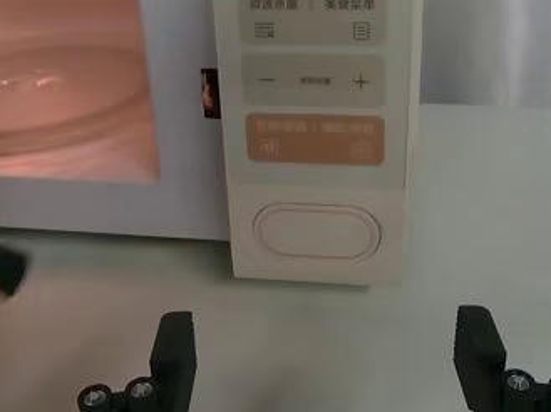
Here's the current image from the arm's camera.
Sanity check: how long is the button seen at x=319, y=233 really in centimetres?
About 5.8 cm.
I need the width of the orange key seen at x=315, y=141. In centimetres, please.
About 2.2 cm.
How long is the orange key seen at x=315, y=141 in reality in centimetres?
About 5.8 cm.
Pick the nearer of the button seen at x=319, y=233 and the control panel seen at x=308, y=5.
The control panel.
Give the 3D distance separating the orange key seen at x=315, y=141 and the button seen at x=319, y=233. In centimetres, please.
About 4.6 cm.
